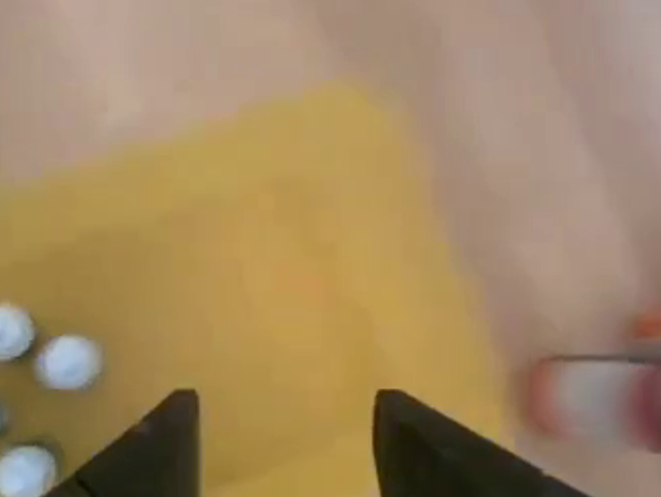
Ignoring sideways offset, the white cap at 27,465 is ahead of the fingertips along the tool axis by 0.079m.
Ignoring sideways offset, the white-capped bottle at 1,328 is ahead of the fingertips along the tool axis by 0.099m.
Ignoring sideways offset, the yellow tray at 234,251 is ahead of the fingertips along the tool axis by 0.158m.
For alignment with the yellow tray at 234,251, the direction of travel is left.
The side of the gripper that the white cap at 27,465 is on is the left.
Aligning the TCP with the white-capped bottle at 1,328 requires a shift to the left.
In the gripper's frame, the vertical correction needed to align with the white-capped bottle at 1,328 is 0.022m down.
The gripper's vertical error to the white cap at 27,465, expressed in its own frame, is 0.060m down.
